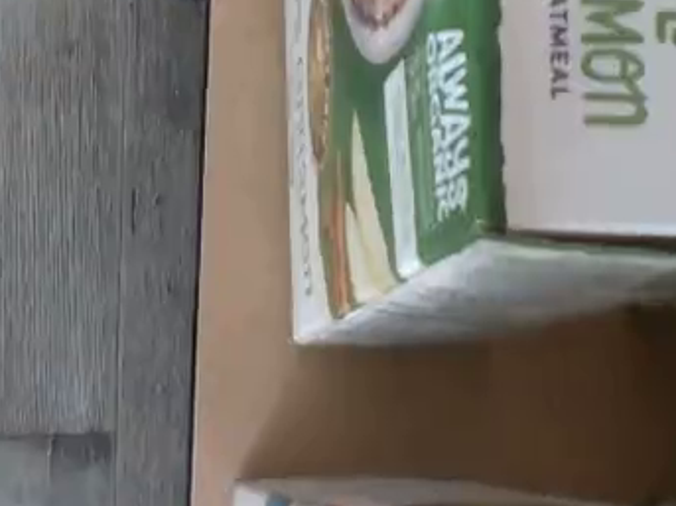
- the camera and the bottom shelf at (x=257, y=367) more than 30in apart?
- No.
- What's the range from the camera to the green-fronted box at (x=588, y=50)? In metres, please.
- Roughly 0.177m.
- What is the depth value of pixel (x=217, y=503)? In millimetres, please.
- Roughly 357mm.
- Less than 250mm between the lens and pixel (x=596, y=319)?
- No.
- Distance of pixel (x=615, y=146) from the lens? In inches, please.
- Roughly 6.9in.
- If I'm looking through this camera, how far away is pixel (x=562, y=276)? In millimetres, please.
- Roughly 201mm.
